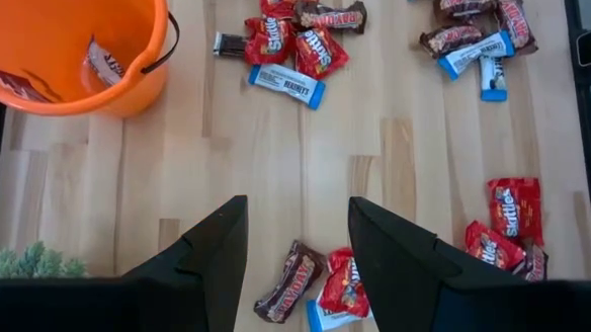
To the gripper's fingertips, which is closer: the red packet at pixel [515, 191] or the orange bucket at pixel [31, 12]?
The orange bucket.

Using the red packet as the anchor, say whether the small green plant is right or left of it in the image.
Left.

